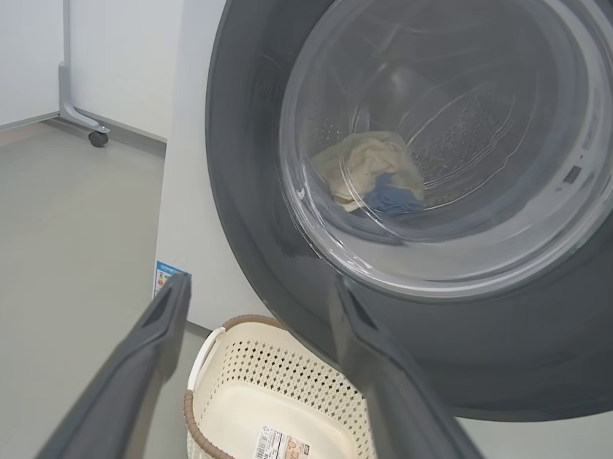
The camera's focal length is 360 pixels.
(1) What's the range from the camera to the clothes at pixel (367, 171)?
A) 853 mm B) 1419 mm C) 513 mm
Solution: C
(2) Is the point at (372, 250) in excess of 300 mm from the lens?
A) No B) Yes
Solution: B
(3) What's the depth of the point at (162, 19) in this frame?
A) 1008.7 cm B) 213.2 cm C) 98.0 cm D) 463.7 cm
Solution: C
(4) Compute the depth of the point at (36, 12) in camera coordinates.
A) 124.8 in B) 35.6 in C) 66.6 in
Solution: B
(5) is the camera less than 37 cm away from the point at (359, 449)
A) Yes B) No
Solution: B
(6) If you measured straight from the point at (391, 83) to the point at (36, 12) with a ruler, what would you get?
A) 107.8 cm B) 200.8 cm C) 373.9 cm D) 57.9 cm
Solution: A
